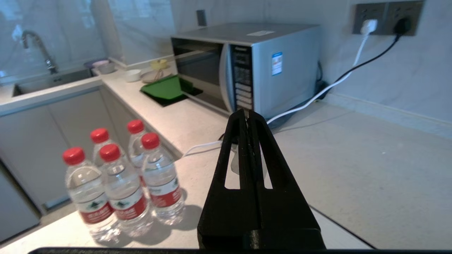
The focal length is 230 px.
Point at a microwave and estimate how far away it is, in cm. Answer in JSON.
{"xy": [247, 62], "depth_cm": 63.3}
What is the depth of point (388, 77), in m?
0.675
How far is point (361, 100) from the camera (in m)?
0.758
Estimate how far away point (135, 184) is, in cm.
41.1
